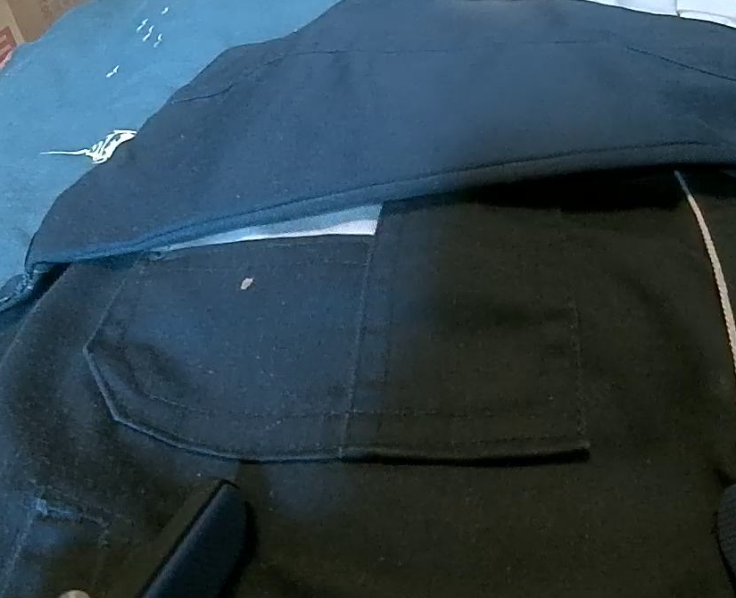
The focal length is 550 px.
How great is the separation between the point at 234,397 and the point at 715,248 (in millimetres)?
116

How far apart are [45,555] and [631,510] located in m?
0.122

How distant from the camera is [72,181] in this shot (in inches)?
9.82

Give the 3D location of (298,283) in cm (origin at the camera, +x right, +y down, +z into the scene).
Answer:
(-1.7, -0.4, 13.4)

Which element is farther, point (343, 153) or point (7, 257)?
point (7, 257)

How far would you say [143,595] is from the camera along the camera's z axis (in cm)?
6.8

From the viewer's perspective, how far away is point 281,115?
0.186 meters

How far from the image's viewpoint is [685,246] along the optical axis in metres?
0.115

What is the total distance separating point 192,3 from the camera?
43.9 centimetres

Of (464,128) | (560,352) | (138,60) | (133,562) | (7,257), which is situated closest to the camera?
(133,562)

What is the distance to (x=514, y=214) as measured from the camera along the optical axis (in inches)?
5.22

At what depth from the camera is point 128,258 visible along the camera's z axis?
161mm

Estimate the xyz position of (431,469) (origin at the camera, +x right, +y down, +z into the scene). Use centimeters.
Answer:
(1.1, 3.1, 9.8)

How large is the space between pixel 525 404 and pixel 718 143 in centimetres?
9.9

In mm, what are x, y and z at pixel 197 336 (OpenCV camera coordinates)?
(-42, 8, 132)

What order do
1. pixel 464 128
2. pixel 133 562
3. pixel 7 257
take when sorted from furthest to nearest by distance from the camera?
1. pixel 7 257
2. pixel 464 128
3. pixel 133 562

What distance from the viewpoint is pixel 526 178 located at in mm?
133

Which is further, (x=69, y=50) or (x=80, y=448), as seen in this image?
(x=69, y=50)

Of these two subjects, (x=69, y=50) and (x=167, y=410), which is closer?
(x=167, y=410)

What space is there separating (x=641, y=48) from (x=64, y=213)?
23.1 cm

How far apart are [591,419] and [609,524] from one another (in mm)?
21

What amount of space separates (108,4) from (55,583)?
682 millimetres

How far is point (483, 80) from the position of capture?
17.3cm
